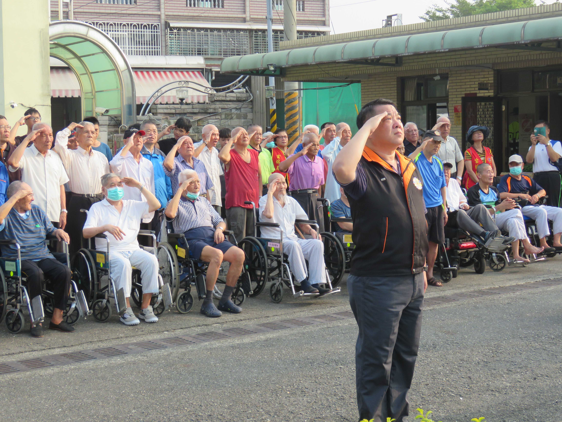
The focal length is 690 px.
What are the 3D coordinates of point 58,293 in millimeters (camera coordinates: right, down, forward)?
(-2066, 764, 6449)

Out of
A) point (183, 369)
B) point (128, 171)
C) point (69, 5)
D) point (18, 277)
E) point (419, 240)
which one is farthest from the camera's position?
point (69, 5)

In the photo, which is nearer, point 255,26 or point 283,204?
point 283,204

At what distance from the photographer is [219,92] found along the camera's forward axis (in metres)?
20.7

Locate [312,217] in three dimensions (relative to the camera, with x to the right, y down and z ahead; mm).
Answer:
(422, 92, 9289)

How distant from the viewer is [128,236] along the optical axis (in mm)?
7094

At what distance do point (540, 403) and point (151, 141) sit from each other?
18.7ft

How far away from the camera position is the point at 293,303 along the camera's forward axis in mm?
7730

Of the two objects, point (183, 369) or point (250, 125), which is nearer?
point (183, 369)

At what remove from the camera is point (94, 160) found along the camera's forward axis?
26.7ft

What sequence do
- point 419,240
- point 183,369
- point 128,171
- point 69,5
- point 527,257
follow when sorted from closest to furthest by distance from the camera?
point 419,240, point 183,369, point 128,171, point 527,257, point 69,5

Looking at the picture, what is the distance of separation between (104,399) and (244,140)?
16.3 ft

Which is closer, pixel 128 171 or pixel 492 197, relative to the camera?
pixel 128 171

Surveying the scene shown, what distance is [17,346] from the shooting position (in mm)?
5977

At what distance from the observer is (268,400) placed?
4539 mm

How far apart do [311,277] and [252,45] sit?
122 ft

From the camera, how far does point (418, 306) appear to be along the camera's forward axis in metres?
3.72

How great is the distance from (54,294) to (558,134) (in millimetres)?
12651

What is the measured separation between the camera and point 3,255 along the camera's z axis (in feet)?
21.3

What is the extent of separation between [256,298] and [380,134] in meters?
4.69

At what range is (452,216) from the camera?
929cm

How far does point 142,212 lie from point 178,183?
769 millimetres

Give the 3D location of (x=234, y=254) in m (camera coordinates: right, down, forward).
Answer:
(-0.49, 0.46, 7.29)
